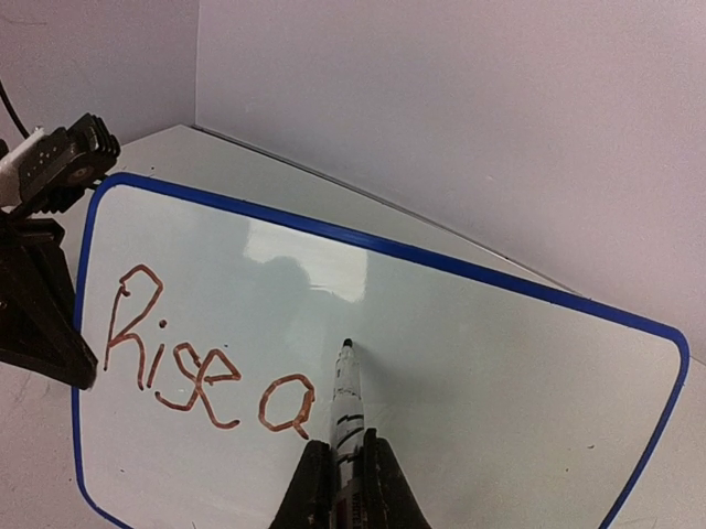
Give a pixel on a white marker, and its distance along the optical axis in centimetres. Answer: (345, 397), 11.0 cm
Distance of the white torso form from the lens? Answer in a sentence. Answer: The camera can't see the white torso form from here.
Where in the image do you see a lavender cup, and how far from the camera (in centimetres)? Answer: I don't see a lavender cup.
